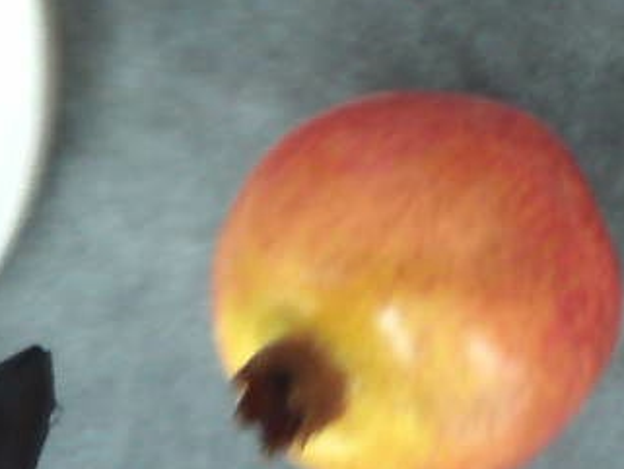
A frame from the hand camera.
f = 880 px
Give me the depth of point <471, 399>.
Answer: ~14.3 cm
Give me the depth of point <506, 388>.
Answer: ~14.4 cm
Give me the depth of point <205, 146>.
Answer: ~23.5 cm
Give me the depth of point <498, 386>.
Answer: ~14.3 cm
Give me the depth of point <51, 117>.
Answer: ~24.8 cm
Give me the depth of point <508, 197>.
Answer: ~14.7 cm
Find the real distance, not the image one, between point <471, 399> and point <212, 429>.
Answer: ~12.2 cm
